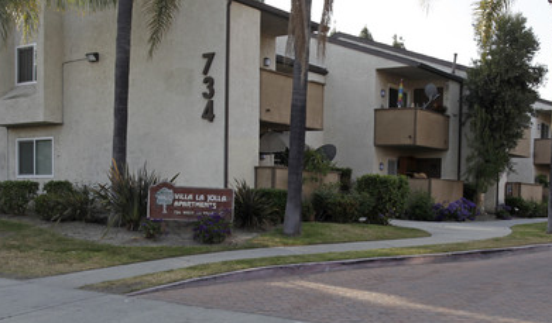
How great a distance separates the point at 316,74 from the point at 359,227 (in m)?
8.88

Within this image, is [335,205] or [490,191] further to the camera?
[490,191]

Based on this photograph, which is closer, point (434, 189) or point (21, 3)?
point (21, 3)

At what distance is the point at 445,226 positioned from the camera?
797 inches

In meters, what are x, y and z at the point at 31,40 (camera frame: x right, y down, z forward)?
(-7.09, -3.52, 19.41)

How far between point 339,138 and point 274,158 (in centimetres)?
463

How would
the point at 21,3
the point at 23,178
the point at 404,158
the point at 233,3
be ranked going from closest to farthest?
the point at 21,3, the point at 233,3, the point at 23,178, the point at 404,158

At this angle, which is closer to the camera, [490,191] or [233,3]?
[233,3]

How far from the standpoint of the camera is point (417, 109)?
23517 millimetres

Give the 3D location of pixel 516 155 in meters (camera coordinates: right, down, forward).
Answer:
(10.80, -0.26, 30.09)

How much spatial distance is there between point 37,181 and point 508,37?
1760 cm

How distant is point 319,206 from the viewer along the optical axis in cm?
1771

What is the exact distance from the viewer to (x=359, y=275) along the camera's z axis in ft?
35.4

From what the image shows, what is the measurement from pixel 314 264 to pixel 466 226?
10.9 m

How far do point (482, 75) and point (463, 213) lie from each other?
5572 mm

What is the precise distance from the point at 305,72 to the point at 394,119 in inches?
388

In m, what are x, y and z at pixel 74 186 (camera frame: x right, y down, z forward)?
(-5.49, 0.69, 18.37)

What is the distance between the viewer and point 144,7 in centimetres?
1737

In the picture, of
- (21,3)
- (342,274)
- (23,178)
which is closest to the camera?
(342,274)

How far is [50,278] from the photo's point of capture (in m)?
10.6

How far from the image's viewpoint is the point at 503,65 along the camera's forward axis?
979 inches

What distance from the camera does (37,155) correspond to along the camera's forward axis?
20.0 metres

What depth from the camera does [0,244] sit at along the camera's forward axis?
1359 cm
